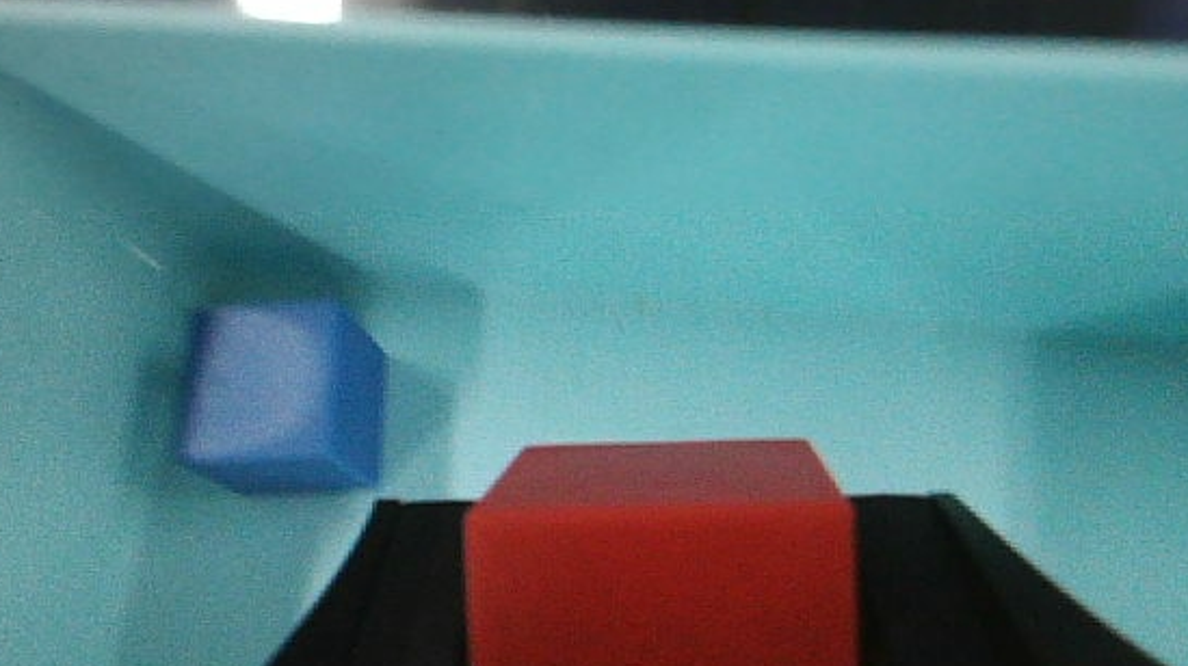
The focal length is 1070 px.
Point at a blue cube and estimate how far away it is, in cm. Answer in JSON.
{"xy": [282, 396], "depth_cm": 22.7}
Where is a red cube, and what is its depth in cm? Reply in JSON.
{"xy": [661, 662], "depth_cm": 8.7}
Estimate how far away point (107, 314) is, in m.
0.236
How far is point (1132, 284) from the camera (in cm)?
23.4
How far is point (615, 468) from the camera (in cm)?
10.0
